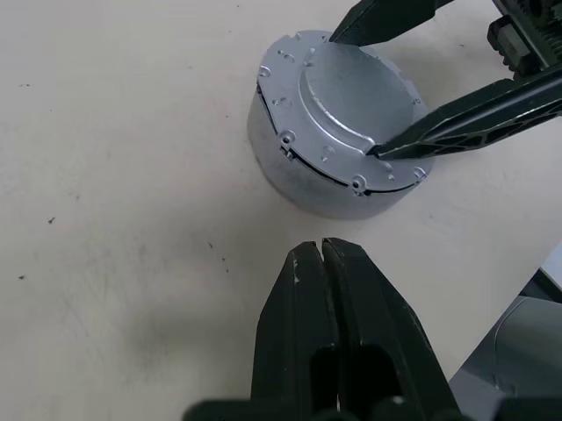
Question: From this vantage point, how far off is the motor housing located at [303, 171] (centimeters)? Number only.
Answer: 14.5

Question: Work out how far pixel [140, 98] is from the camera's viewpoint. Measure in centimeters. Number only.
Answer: 17.2

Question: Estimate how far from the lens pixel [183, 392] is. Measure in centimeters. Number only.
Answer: 12.1

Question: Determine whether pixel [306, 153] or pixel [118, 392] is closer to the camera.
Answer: pixel [118, 392]

